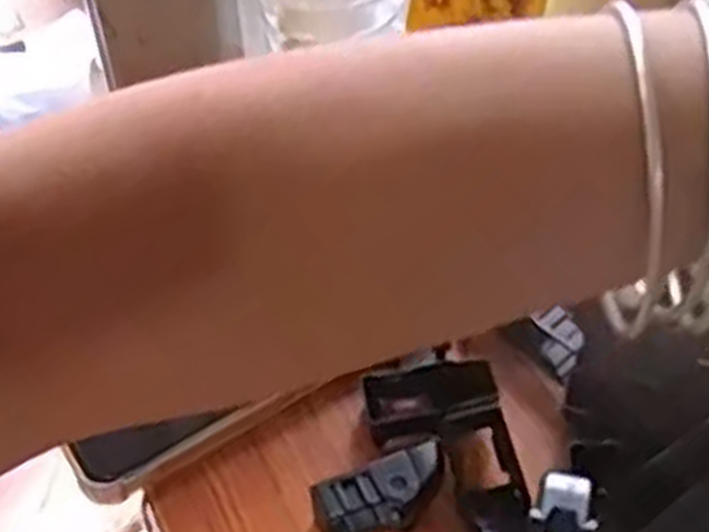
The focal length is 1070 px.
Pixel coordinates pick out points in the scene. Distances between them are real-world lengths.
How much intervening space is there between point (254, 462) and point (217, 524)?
0.03 meters

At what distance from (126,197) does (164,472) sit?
0.789 ft

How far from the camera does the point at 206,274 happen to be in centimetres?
18.8

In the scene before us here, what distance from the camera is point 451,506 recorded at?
396mm

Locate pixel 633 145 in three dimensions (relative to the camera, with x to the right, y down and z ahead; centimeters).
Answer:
(4.5, -2.0, 17.8)

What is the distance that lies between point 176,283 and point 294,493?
0.758ft

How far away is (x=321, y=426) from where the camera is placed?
0.43m

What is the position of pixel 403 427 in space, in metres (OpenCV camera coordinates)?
(0.018, 0.060, 0.409)

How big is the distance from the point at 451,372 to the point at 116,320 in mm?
250

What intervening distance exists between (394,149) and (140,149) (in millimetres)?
44

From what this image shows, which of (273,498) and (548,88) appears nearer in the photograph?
(548,88)

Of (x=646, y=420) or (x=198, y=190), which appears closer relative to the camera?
(x=198, y=190)

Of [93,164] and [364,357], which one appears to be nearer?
[93,164]

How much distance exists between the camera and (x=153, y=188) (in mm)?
183

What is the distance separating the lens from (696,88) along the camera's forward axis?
175 mm

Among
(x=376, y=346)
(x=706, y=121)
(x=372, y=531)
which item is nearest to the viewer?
(x=706, y=121)

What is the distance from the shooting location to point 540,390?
1.416ft

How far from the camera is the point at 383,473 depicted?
379 millimetres

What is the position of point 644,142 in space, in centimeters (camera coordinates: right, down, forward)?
(4.6, -2.0, 17.7)

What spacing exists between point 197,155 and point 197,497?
0.789 feet

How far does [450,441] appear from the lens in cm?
40.7

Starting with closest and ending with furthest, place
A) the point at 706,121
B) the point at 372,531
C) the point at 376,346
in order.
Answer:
the point at 706,121
the point at 376,346
the point at 372,531

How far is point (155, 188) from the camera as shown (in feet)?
0.60
